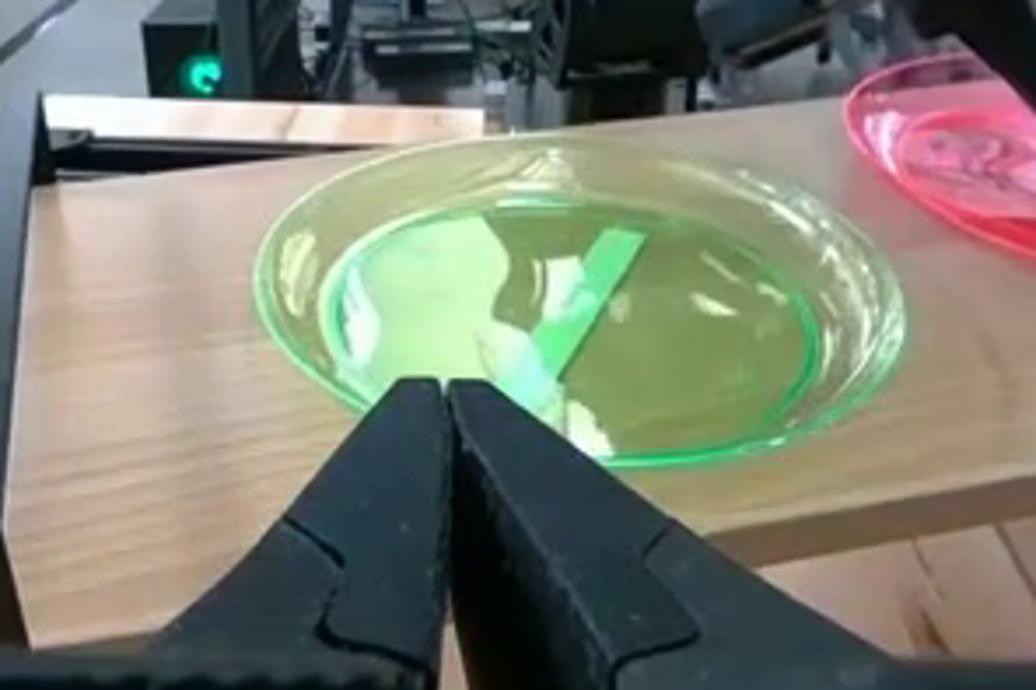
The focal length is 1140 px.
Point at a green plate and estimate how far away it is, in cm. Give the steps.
Position in the image: (603, 274)
Opposite edges: (279, 227), (891, 363)
Size in the image = √((891 − 279)² + (363 − 227)²) = 627 px
True size ≈ 15.9 cm
Distance from the camera = focal length × true size / size in the image = 1140 × 15.9 / 627 = 28.9 cm
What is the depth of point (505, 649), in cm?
7.8
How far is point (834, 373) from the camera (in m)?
0.26
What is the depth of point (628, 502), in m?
0.08
